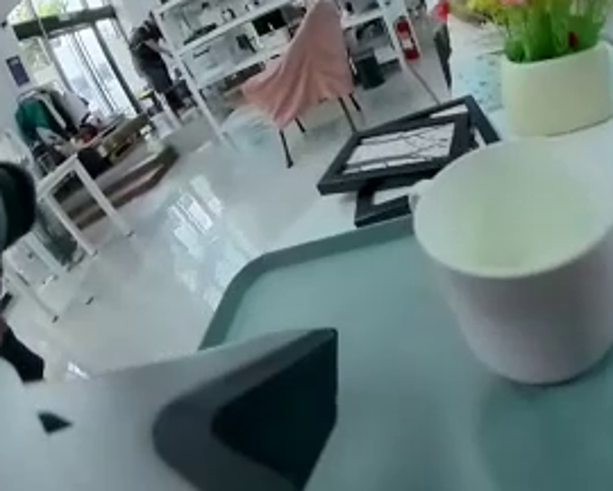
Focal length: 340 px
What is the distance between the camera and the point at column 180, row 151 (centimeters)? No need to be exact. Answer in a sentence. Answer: The scene depth at the point at column 180, row 151 is 413 centimeters.
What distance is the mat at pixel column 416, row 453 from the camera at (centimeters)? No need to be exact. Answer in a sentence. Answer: By my estimate, the mat at pixel column 416, row 453 is 16 centimeters from the camera.
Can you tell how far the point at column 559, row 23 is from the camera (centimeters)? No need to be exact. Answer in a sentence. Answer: From where the picture was taken, the point at column 559, row 23 is about 19 centimeters away.
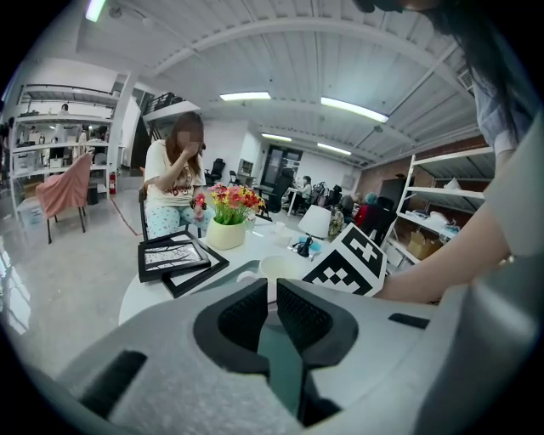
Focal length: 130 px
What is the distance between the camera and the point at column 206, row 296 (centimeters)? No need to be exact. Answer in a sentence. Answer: The scene depth at the point at column 206, row 296 is 7 centimeters.
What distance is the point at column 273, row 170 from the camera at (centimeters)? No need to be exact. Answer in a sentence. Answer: By my estimate, the point at column 273, row 170 is 521 centimeters from the camera.
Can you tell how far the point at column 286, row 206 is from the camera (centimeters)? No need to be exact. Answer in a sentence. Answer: From where the picture was taken, the point at column 286, row 206 is about 372 centimeters away.
